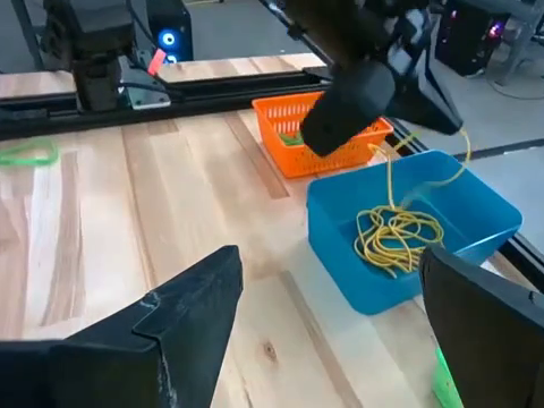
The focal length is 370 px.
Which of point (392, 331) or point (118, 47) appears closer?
point (392, 331)

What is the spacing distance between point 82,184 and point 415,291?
369 mm

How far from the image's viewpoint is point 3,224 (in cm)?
37.7

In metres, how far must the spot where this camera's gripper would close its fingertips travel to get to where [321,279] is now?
0.249

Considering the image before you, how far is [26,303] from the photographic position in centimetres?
31.8

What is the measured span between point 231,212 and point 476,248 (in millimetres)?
246

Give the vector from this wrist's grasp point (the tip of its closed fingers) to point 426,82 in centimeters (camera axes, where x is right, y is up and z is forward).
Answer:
(9.1, 10.4, 14.4)

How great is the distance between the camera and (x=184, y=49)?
1974mm

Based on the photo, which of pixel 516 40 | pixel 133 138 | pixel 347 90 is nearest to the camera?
pixel 347 90

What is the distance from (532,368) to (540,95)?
11.485 ft

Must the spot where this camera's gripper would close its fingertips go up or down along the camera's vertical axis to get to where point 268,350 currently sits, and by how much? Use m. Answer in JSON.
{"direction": "down", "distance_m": 0.100}

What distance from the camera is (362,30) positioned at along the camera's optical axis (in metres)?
0.231

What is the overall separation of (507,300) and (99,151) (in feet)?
1.595

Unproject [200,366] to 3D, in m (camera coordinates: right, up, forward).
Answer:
(-0.014, -0.033, 0.076)

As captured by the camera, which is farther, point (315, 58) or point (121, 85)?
point (315, 58)

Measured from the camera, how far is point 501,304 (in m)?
0.068

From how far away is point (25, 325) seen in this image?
0.303 meters

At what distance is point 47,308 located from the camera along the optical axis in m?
0.315

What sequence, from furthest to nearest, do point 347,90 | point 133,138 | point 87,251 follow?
point 133,138, point 87,251, point 347,90

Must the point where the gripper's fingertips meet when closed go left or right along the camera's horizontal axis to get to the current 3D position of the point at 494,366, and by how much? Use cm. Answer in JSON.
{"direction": "right", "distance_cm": 2.5}

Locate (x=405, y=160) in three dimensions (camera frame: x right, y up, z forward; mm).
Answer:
(145, 48, 391)

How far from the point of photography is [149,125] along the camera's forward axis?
52.2cm

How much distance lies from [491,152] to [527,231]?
0.658m

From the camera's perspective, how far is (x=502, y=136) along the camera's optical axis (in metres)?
2.235

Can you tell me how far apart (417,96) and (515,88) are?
3253 mm

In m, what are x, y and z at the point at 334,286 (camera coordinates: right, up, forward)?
(0.060, -0.077, 0.345)

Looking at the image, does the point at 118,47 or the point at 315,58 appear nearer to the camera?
the point at 118,47
